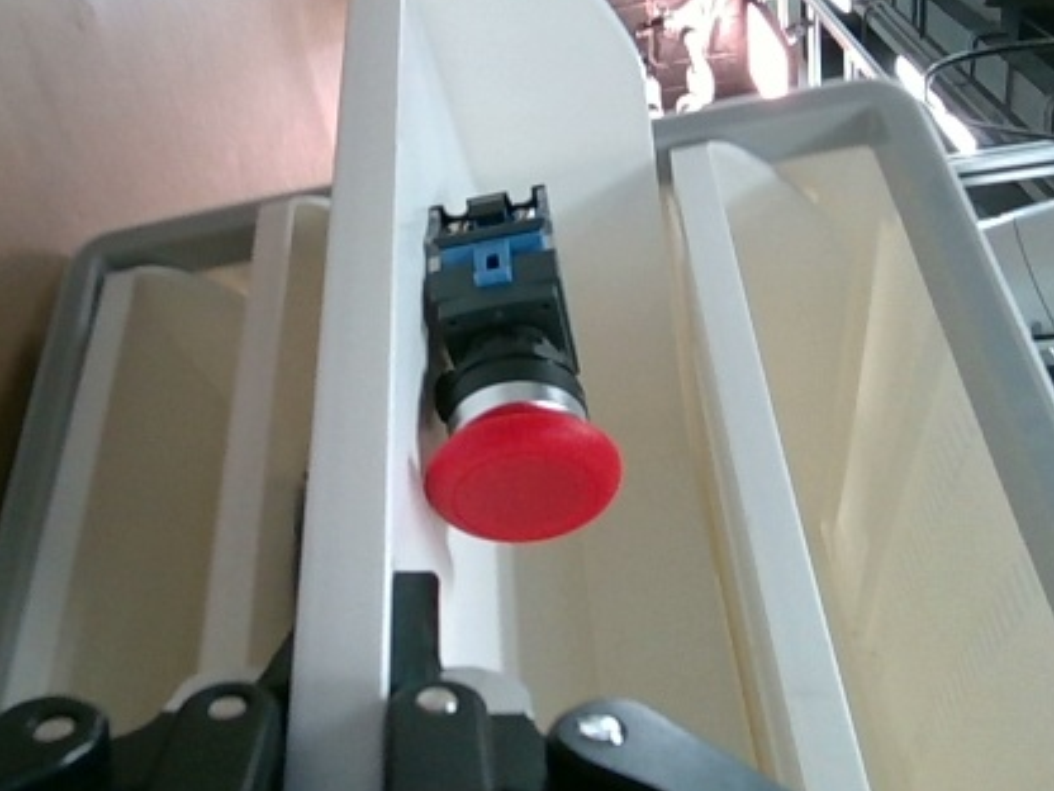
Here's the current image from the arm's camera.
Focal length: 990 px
Tell me how wide the red button is. Tell me briefly. -> Around 3.7 cm across.
what depth is the red button at
Answer in a sentence. -> I'd estimate 19.9 cm.
